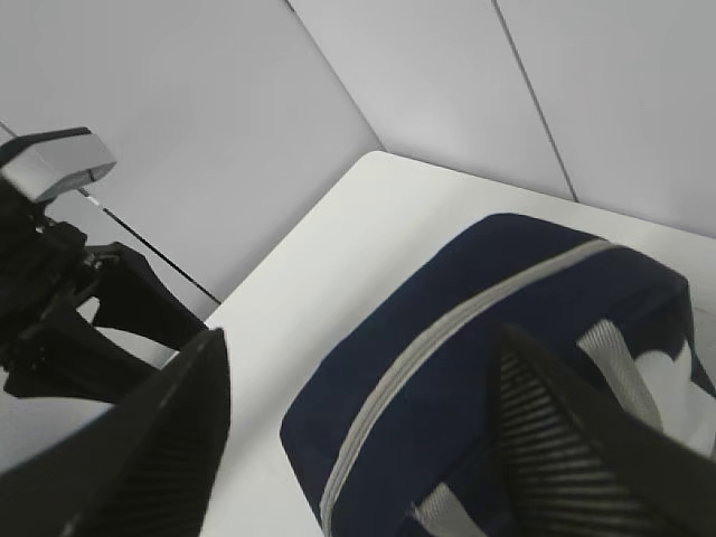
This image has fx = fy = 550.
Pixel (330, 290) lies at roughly 29.7in from the camera.
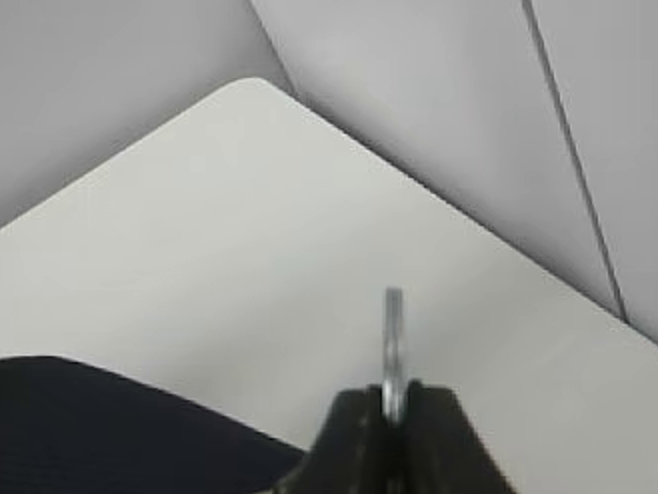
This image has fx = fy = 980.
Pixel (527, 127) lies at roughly 15.1in from the camera.
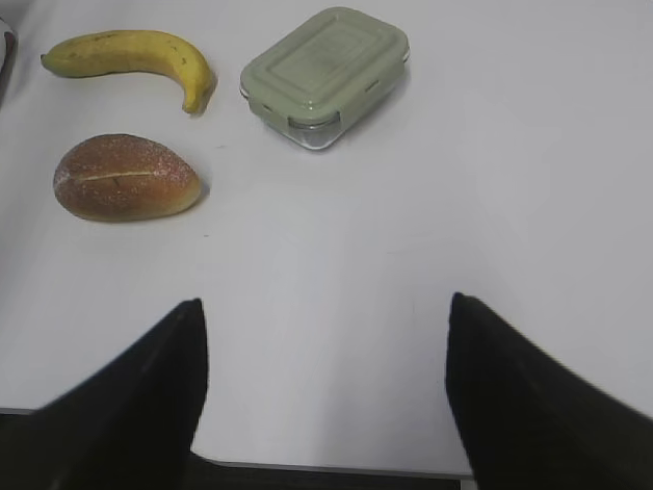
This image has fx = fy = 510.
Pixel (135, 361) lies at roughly 3.5in from the camera.
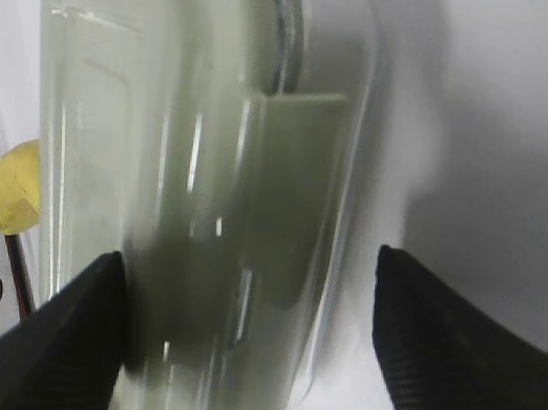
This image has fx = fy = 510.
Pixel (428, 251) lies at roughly 5.0in from the camera.
